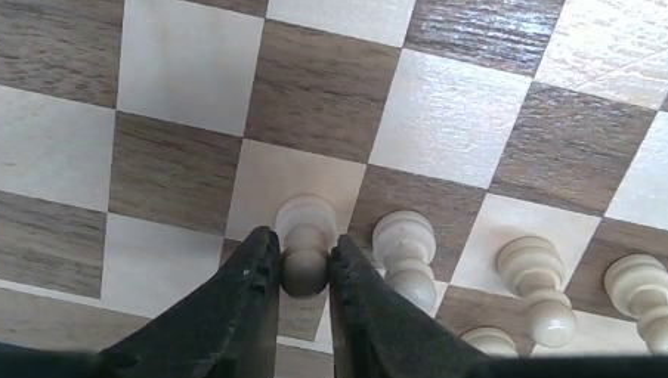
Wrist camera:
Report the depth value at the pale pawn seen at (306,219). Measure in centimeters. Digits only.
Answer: 15.4
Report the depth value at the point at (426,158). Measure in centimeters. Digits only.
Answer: 15.4
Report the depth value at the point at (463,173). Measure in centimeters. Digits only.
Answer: 15.6
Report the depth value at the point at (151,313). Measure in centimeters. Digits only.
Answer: 18.0
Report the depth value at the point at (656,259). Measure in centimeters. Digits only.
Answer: 16.8
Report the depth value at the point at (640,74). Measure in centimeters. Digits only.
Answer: 14.3
